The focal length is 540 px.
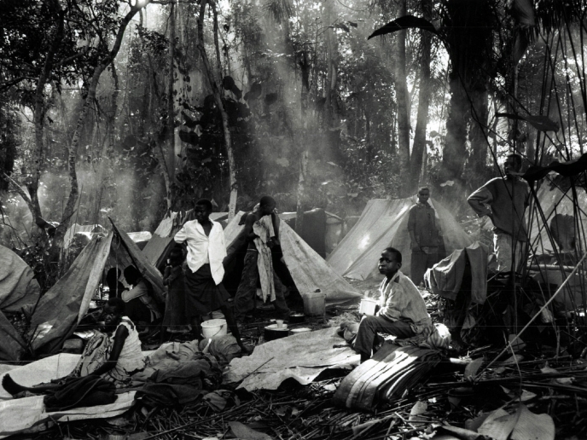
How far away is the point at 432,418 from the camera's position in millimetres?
2857

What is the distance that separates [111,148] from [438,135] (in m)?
10.5

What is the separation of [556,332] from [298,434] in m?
1.61

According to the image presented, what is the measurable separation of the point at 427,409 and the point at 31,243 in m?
6.75

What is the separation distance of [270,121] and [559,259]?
30.3ft

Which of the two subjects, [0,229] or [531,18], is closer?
[531,18]

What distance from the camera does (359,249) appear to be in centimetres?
876

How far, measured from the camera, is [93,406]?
3366mm

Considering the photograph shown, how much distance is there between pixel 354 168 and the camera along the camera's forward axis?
1384cm

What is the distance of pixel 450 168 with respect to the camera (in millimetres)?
9459

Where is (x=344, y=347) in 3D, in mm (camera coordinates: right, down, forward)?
(445, 1118, 4757)

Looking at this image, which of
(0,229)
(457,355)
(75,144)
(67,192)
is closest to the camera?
(457,355)

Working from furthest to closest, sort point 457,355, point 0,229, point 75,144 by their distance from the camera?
point 0,229
point 75,144
point 457,355

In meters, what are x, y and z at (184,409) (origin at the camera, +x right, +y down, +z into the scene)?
(-0.68, 1.18, 3.38)

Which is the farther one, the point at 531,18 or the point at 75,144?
the point at 75,144

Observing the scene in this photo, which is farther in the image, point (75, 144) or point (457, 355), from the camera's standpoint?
point (75, 144)

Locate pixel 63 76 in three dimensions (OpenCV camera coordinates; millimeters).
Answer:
(-3597, -2249, 8495)

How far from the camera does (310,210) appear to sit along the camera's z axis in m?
9.91

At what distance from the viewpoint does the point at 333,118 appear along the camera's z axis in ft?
44.0

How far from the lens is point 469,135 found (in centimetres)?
1086

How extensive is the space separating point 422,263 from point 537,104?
43.5ft

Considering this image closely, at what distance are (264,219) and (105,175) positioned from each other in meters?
12.0

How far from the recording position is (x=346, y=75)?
54.0ft
